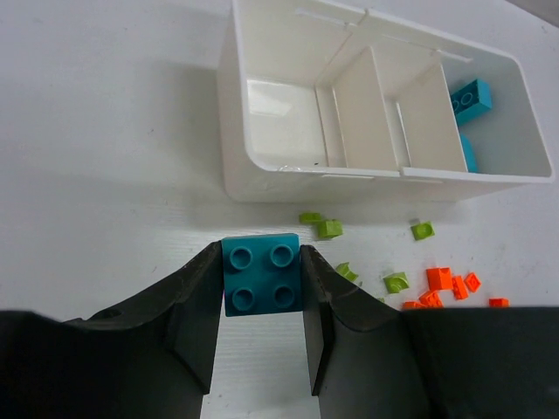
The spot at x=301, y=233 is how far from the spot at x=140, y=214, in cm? 13.4 cm
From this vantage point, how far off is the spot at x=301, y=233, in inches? 11.9 in
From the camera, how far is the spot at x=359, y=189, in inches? 10.9 in
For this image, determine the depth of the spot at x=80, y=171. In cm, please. 24.3 cm
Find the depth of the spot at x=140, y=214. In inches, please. 9.9 in
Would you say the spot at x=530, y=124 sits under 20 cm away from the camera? no
